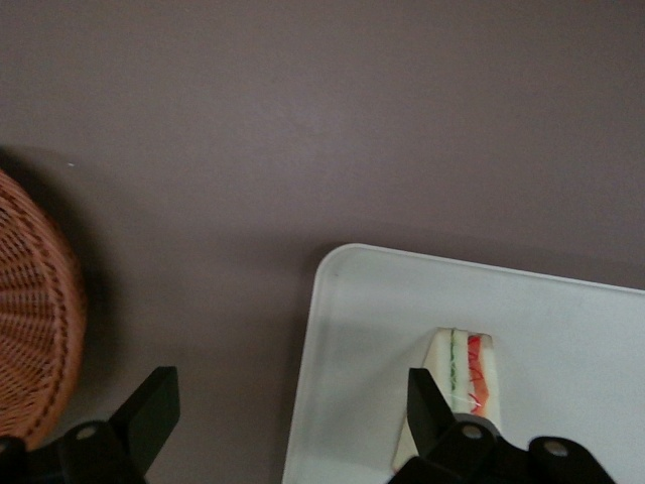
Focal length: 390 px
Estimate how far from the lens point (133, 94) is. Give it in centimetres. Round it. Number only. 32
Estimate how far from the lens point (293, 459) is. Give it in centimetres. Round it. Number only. 36
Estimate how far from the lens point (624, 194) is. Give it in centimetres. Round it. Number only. 32
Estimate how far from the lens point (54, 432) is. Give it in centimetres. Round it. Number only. 36
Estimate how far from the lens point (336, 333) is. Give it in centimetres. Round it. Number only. 34
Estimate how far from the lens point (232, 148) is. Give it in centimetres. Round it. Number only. 32
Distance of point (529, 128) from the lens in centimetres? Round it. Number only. 32
